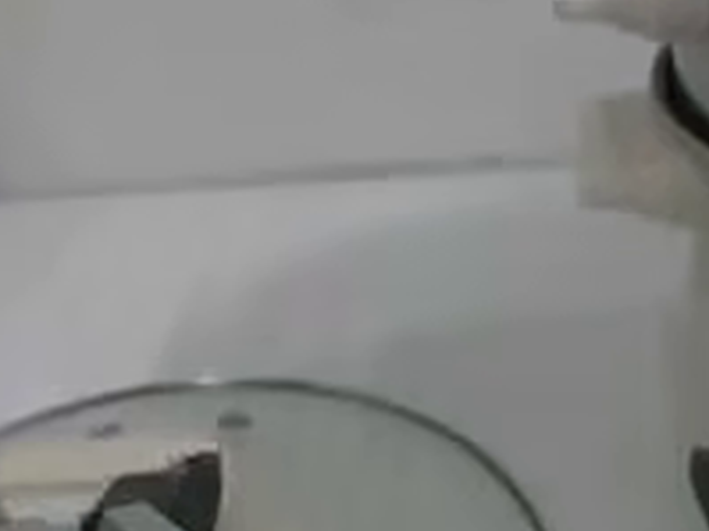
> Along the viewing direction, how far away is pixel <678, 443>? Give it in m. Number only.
0.455
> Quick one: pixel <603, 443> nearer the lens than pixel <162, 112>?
Yes.
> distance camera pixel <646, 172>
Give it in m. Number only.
0.359
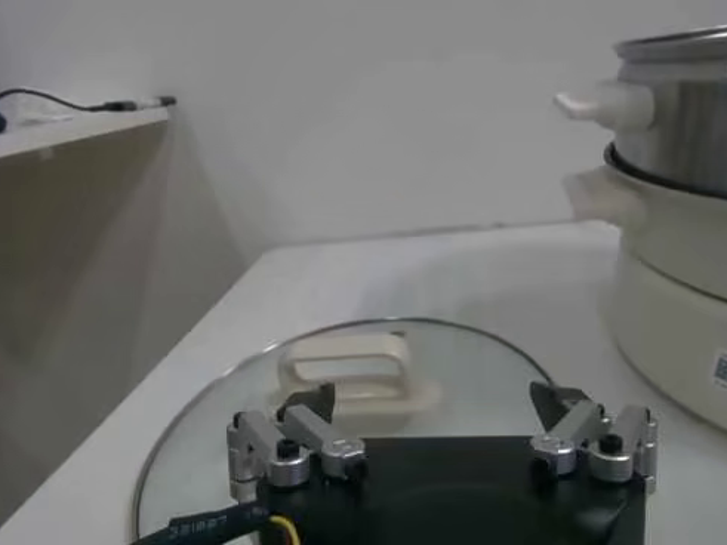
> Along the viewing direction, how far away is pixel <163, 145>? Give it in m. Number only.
0.691
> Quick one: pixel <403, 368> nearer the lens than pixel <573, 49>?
Yes.
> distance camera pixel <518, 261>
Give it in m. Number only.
0.546
